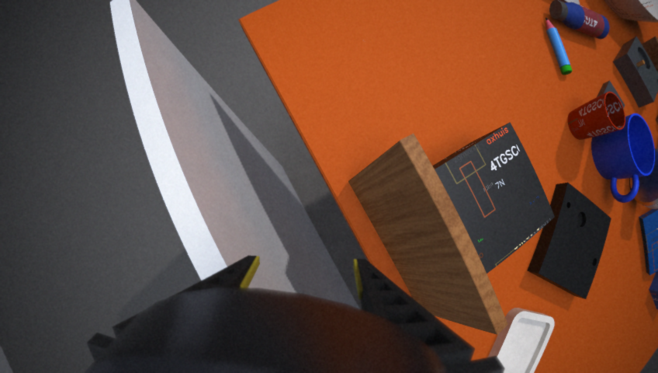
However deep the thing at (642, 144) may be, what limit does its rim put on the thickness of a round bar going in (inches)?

3.0

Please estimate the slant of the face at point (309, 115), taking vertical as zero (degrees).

90

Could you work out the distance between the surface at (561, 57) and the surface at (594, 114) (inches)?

4.0

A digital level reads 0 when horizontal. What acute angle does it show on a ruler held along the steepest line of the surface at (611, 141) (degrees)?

88

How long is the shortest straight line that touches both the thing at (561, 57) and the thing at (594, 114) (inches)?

2.0

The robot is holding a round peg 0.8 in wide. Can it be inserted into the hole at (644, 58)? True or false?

true

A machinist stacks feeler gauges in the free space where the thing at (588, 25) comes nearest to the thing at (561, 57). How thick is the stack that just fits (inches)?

0.6

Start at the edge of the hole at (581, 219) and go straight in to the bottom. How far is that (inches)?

0.3

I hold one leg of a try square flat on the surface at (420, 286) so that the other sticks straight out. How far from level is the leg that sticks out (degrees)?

14

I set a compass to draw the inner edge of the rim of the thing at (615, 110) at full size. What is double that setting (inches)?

1.7

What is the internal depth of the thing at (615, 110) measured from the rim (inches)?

2.8

